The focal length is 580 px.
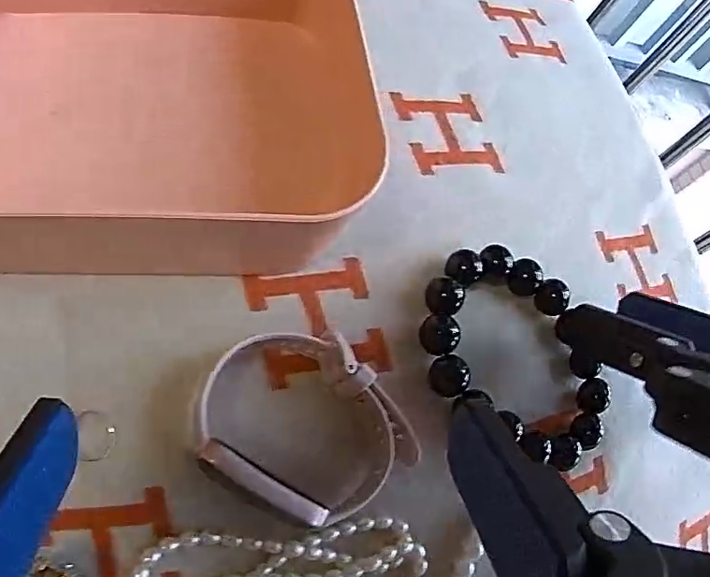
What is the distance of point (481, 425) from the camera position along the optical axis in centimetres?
10.1

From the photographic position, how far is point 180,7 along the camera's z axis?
239 millimetres

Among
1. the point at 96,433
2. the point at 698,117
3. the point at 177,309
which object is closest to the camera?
the point at 96,433

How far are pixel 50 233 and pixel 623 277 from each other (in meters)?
0.277

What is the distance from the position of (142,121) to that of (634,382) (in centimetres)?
27.0

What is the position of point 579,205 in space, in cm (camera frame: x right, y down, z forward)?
(12.5, -4.3, 29.8)

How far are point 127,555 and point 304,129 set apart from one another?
0.621 feet

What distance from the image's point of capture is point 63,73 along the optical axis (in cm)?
21.9

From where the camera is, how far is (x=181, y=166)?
225 mm

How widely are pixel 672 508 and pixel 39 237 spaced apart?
321mm

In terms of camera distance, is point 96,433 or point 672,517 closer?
point 96,433

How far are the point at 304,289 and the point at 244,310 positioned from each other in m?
0.026

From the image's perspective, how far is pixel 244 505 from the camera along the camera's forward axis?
196 millimetres

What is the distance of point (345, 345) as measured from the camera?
0.727 feet

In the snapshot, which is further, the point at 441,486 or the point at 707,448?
the point at 441,486

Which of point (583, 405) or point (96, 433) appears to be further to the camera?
point (583, 405)

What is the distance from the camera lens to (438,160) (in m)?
0.273

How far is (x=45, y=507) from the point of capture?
0.087 metres

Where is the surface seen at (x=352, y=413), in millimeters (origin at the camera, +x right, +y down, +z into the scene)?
(0, 48, 220)

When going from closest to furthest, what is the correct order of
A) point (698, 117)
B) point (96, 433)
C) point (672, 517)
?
1. point (96, 433)
2. point (672, 517)
3. point (698, 117)

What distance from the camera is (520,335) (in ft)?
0.845

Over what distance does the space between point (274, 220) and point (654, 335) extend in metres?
0.140

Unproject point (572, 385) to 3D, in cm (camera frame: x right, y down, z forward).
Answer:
(10.5, 4.6, 25.8)
